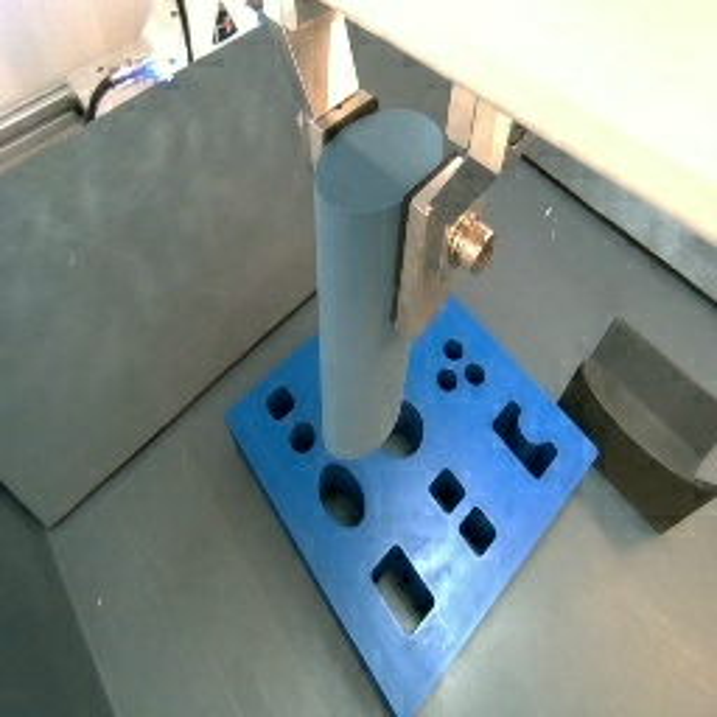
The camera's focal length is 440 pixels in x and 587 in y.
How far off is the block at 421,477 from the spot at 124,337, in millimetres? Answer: 281 millimetres
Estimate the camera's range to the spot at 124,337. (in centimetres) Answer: 39.7 centimetres
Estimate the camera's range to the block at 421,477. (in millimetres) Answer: 358 millimetres
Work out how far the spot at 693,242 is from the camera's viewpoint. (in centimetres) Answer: 52.4 centimetres
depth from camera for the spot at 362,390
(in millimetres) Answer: 164 millimetres
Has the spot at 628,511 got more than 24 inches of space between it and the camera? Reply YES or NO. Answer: NO
